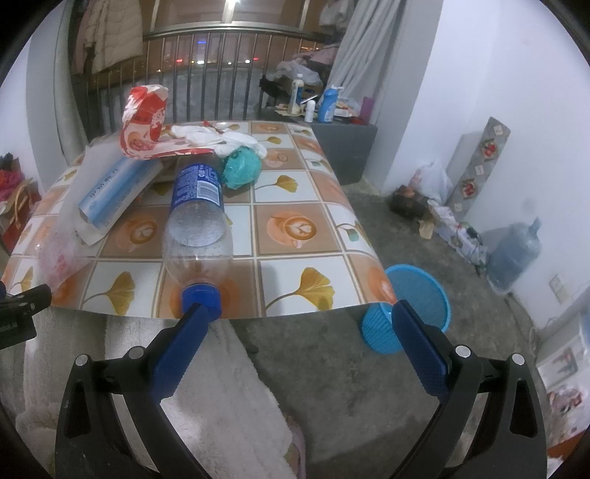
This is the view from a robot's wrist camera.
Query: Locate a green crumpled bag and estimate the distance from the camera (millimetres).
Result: (x=242, y=168), 250 millimetres
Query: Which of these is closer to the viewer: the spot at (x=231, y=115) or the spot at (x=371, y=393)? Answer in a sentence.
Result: That's the spot at (x=371, y=393).
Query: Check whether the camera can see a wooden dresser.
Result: no
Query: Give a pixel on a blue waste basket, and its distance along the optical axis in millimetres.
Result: (x=425, y=294), 645 millimetres
